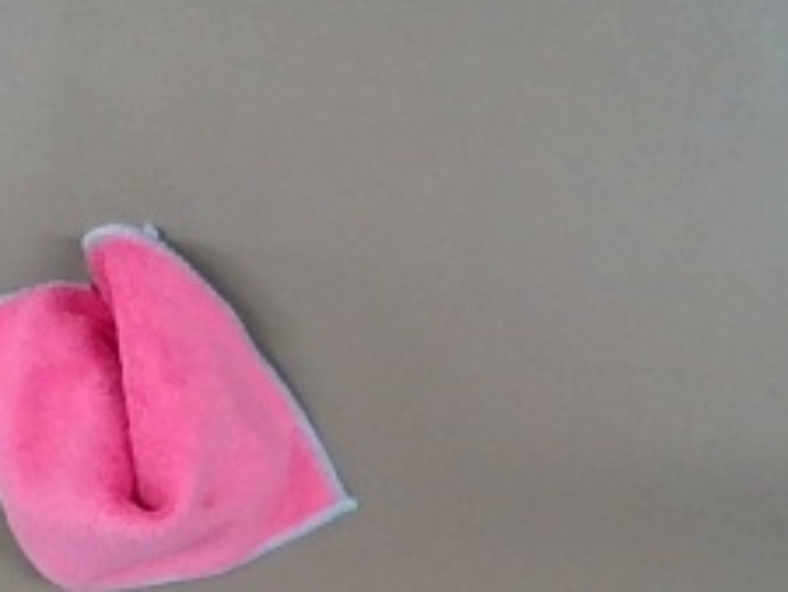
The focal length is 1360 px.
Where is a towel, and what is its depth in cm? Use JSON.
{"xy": [155, 453], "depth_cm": 52.1}
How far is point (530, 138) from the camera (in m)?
0.57
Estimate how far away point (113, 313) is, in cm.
53.1
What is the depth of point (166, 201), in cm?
57.2
